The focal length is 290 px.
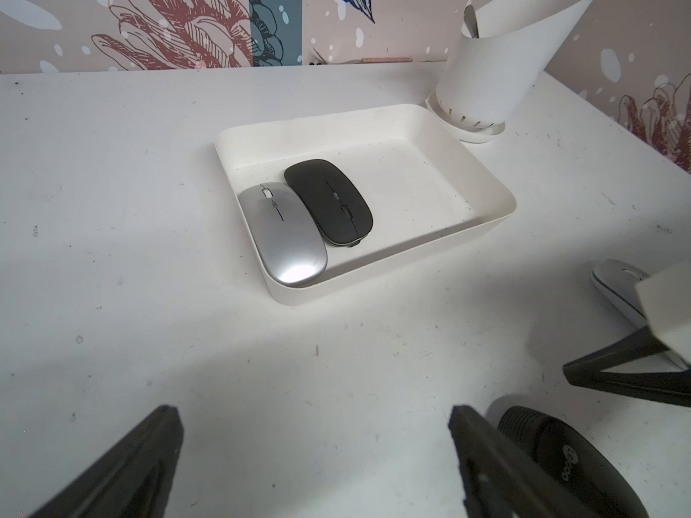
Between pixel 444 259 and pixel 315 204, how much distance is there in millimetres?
140

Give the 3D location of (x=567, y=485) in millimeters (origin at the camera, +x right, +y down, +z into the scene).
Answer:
(128, 123, 185)

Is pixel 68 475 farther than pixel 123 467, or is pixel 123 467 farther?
pixel 68 475

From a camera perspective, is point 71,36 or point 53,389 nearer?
point 53,389

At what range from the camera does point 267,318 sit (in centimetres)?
23.0

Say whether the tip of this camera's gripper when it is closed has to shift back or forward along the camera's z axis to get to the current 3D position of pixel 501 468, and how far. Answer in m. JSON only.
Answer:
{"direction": "back", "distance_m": 0.020}

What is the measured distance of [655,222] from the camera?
0.426m

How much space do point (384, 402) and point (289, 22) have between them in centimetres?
53.7

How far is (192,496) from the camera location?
0.532 feet

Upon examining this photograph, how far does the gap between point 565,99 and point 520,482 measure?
2.403 feet

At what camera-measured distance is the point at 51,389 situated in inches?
6.71

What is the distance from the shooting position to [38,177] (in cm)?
25.2

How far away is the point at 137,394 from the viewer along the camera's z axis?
18.1 centimetres

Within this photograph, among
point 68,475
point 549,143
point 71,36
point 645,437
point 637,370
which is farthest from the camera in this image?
point 549,143

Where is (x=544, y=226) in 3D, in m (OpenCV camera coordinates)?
(0.234, -0.037, 0.371)

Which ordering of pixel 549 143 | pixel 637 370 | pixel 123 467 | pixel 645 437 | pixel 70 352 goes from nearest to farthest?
pixel 123 467 < pixel 70 352 < pixel 637 370 < pixel 645 437 < pixel 549 143

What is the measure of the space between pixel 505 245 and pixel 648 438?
0.178 m

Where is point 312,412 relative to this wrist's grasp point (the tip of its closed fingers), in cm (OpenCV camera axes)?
(-1.4, 5.0, 10.6)

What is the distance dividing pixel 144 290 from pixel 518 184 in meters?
0.447

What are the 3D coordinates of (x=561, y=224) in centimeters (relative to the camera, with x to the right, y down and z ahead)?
(25.9, -4.0, 38.0)

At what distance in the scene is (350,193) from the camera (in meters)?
0.290

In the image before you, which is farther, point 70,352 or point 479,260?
point 479,260

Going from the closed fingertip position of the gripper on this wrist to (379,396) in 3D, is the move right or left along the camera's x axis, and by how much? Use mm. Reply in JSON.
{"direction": "right", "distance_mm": 33}

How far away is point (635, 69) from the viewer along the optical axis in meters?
0.601

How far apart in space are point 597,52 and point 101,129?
893 mm

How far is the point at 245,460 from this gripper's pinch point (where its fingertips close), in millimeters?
119

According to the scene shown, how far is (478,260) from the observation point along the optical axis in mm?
316
